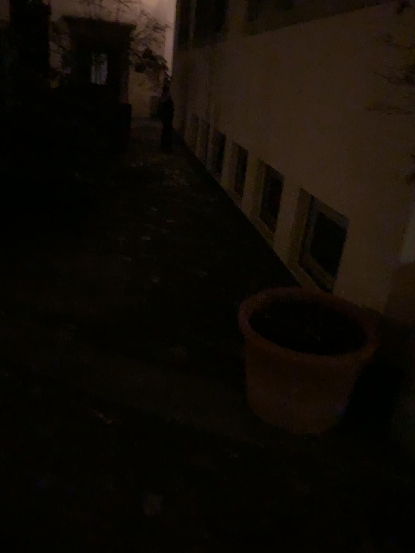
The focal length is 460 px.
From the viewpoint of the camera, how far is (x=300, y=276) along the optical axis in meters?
3.28

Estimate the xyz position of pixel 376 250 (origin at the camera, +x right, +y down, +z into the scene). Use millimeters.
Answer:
(797, -94, 2158)

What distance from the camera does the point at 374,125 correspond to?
87.8 inches

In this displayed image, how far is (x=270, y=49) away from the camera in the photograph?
13.2 feet

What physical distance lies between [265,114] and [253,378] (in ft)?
8.85

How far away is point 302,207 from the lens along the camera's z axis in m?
3.35

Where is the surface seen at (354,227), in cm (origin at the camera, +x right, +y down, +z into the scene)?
(77, -23, 240)

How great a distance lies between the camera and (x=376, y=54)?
2.20 m

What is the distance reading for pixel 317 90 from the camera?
290 centimetres

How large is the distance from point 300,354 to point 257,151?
8.86 ft

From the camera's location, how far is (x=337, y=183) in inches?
104

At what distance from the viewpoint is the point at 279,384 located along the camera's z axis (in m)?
1.81

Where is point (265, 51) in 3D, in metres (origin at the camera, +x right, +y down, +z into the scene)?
(0.53, -1.96, 4.12)

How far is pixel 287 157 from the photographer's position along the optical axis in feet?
11.0
